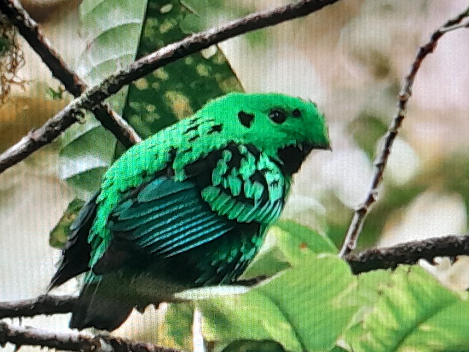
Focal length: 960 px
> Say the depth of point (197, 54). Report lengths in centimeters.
Looks like 62 cm.
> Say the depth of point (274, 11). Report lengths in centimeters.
Looks like 62 cm.
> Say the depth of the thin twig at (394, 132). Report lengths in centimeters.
Looks like 62 cm.
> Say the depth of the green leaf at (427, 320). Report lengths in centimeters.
Looks like 52 cm.
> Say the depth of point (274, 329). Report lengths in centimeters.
Looks like 52 cm.
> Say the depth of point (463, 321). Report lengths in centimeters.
Looks like 52 cm.
